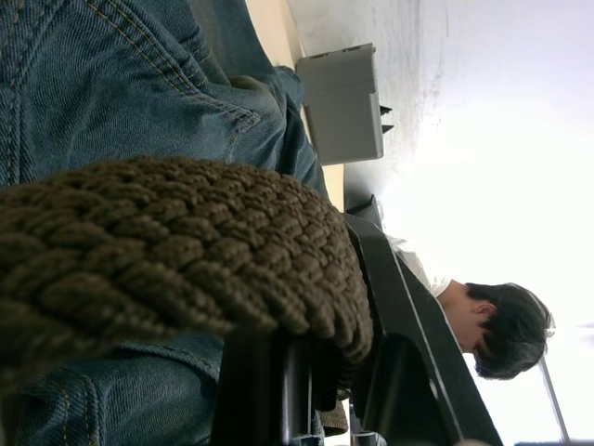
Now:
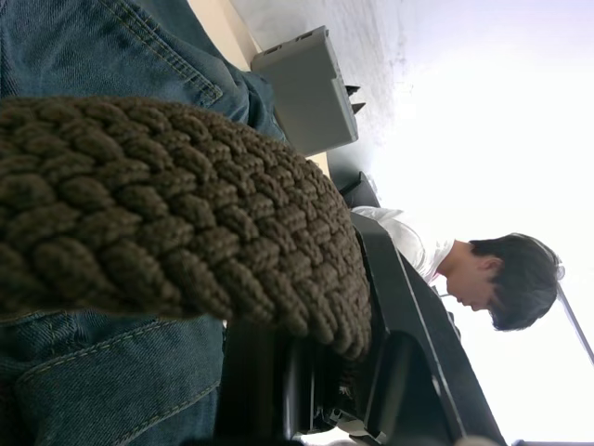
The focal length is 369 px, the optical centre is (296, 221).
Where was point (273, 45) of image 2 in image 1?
[319, 52]
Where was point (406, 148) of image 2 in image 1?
[423, 178]
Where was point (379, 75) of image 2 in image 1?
[411, 103]
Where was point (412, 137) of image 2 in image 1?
[431, 169]
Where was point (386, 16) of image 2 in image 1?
[431, 47]
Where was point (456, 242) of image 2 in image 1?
[452, 281]
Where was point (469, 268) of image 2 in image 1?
[461, 310]
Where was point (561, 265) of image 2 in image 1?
[552, 323]
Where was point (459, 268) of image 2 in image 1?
[452, 307]
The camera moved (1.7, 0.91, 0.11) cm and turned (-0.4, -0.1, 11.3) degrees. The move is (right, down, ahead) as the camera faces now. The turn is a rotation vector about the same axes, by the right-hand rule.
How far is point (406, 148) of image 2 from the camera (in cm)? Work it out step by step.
Same point in image 1: (423, 178)
Lens distortion: small
With the camera's turn undone = (423, 178) rotated by (0.4, 0.1, -11.3) degrees = (413, 151)
Disparity in x = 413 - 406 = 7 px, too small to triangulate
Estimated depth ≈ 100.8 cm
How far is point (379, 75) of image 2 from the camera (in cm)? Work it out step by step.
Same point in image 1: (411, 103)
Lens distortion: small
With the camera's turn undone = (411, 103) rotated by (0.4, 0.1, -11.3) degrees = (386, 80)
Disparity in x = 386 - 379 = 7 px, too small to triangulate
Estimated depth ≈ 77.9 cm
